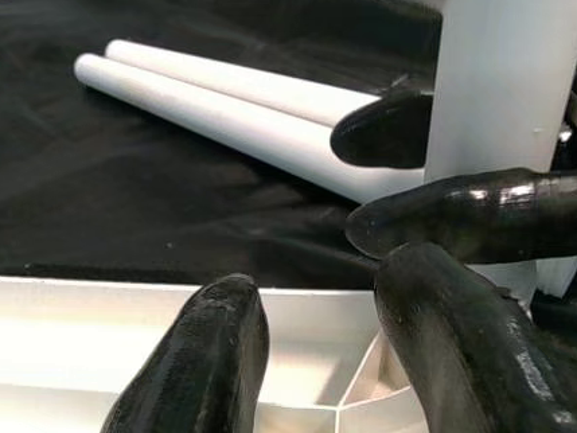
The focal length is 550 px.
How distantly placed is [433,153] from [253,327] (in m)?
0.100

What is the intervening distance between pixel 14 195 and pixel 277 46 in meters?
0.211

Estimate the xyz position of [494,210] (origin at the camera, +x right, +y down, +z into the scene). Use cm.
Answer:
(5.4, -0.2, 14.4)

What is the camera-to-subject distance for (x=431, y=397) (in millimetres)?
80

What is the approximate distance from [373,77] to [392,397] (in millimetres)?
243

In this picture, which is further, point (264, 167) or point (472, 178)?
point (264, 167)

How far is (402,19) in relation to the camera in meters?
0.395

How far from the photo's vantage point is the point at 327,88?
31.8 centimetres

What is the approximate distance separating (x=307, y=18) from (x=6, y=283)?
0.301 meters

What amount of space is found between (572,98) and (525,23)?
4.5 centimetres

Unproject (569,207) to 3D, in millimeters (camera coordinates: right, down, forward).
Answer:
(74, -2, 144)

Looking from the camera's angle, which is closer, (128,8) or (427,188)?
(427,188)

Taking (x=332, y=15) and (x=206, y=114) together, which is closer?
(x=206, y=114)

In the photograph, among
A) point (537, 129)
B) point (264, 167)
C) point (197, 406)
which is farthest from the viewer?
point (264, 167)

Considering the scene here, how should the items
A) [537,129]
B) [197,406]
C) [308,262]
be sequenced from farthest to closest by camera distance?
[308,262]
[537,129]
[197,406]

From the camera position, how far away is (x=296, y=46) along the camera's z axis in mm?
399

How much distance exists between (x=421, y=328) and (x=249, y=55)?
34.1 cm

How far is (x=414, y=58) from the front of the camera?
1.224 ft

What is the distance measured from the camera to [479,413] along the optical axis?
0.206 ft

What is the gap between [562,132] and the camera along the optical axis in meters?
0.166

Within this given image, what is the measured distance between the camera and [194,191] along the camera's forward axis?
0.294 meters

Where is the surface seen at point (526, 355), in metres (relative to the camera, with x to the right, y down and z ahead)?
(0.028, 0.016, 0.063)

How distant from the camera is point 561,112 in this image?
0.148 metres
